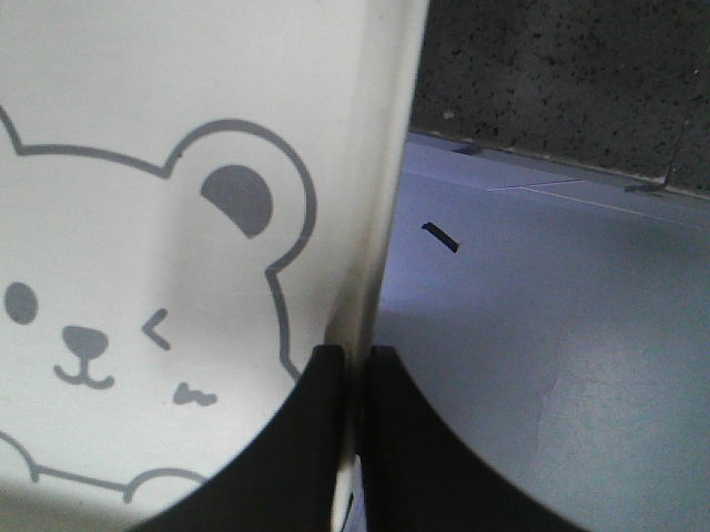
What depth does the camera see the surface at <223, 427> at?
roughly 14.1 cm
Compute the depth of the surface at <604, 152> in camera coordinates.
roughly 23.5 cm
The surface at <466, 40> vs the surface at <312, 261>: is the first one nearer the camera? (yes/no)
no
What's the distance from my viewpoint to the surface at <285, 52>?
roughly 11.9 cm
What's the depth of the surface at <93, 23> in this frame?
roughly 11.9 cm
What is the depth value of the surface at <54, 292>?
roughly 13.3 cm
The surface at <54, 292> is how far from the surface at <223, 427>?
roughly 5.3 cm
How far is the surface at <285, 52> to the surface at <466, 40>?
roughly 13.6 cm
